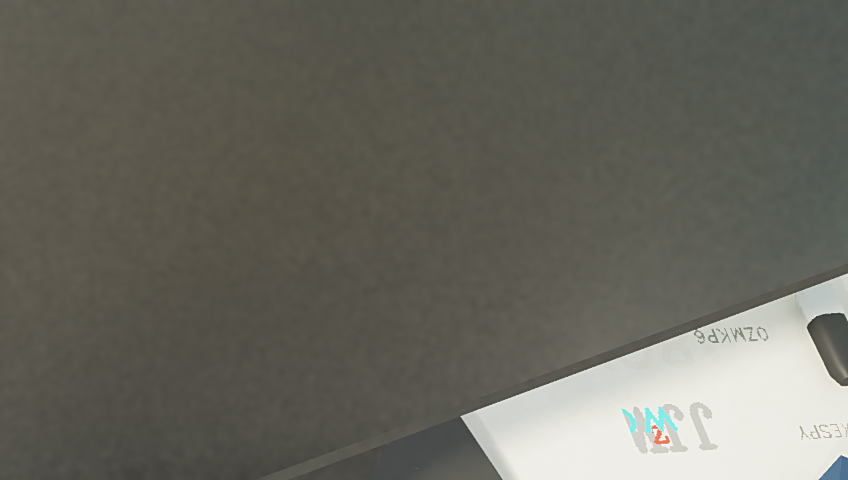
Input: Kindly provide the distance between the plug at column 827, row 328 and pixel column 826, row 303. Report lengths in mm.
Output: 15 millimeters.
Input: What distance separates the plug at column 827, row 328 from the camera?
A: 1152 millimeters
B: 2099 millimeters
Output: A
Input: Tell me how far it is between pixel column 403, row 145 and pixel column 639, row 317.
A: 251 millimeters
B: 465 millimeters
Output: A
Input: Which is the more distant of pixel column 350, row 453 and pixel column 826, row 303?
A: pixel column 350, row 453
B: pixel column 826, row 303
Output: B
